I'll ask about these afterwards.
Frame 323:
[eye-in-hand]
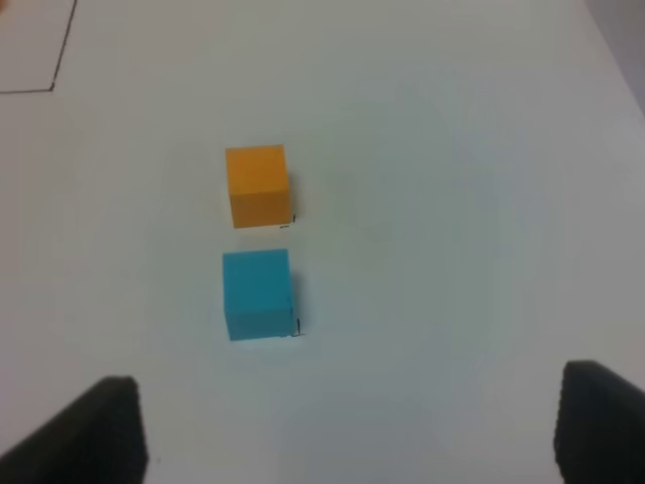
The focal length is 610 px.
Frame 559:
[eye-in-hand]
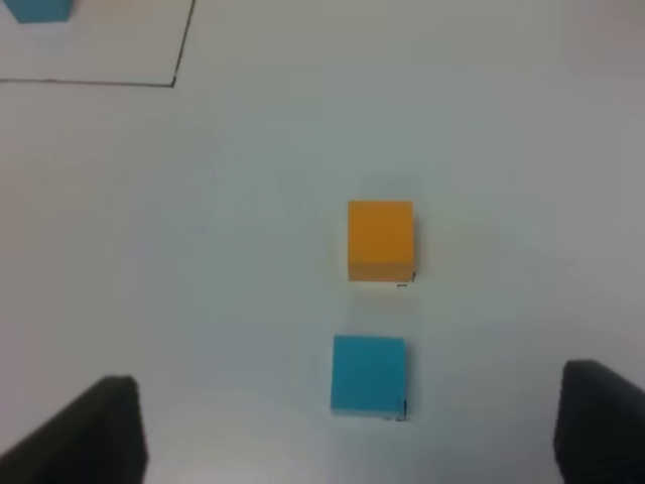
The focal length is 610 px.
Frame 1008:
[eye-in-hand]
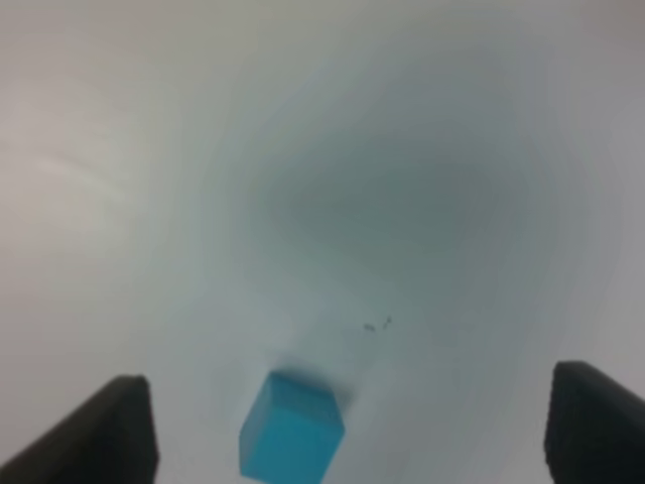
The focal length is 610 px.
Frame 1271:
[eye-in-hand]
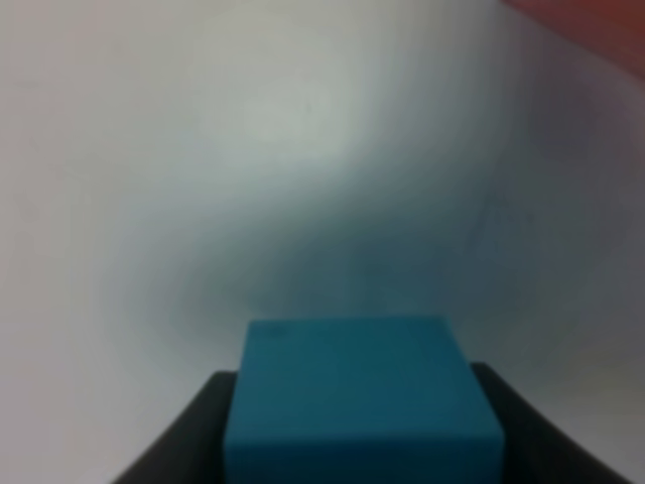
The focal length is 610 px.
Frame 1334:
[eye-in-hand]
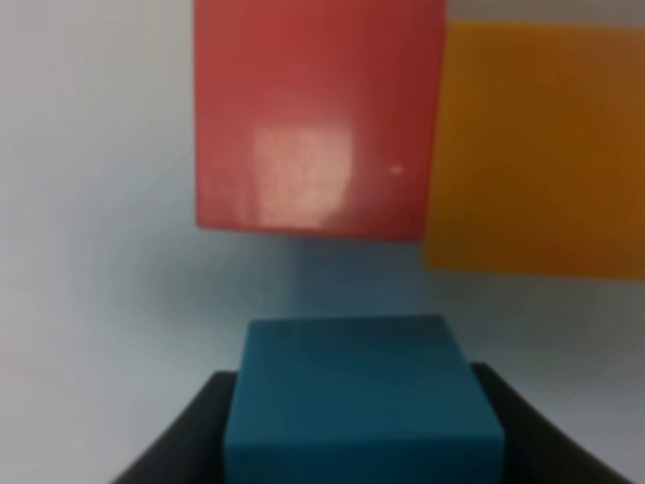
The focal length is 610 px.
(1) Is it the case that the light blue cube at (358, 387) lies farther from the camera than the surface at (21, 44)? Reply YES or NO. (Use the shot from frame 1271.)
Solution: NO
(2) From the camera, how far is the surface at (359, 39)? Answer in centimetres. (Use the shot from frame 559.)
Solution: 47.0cm
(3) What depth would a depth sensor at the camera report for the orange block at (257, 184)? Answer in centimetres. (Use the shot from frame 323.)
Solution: 39.7cm
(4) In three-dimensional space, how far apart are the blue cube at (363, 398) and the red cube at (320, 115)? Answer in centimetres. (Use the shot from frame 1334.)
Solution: 4.7cm
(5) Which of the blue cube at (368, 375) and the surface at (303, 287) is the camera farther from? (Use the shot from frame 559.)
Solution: the surface at (303, 287)
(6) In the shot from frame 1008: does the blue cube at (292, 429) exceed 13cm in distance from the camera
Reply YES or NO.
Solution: YES
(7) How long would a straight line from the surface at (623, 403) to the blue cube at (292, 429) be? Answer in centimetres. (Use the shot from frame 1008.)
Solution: 22.0cm
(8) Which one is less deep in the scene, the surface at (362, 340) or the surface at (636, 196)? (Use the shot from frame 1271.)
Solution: the surface at (362, 340)
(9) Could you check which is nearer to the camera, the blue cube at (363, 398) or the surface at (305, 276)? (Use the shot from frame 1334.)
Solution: the blue cube at (363, 398)
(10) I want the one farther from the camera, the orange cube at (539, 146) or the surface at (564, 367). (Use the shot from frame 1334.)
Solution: the surface at (564, 367)
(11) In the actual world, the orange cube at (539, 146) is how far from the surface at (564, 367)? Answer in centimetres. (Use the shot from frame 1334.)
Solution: 7.3cm
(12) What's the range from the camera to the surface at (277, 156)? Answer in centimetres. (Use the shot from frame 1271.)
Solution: 14.5cm
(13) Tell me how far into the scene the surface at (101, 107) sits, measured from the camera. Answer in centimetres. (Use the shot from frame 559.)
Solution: 46.0cm
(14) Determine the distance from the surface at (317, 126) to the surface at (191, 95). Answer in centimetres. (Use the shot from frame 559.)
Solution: 10.0cm
